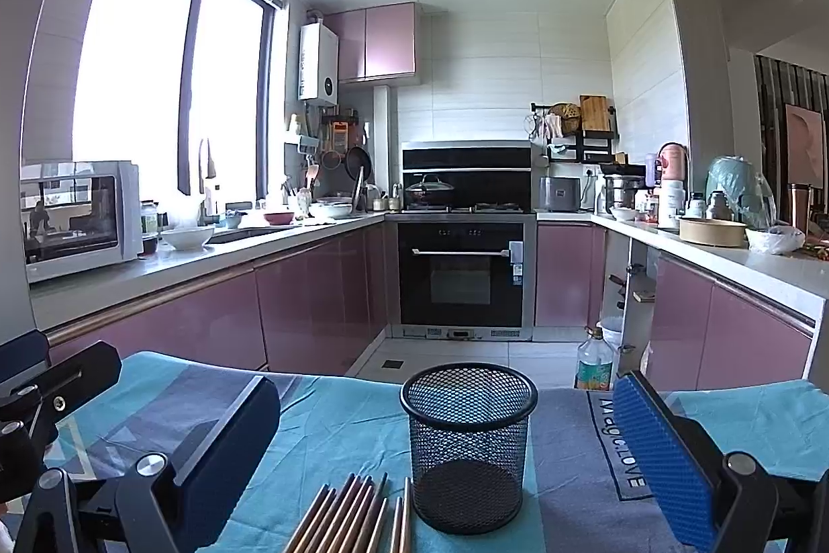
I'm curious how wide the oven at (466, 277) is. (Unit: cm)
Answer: Approximately 79.5 cm.
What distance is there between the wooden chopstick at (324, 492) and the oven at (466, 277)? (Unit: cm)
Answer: Approximately 216.8 cm.
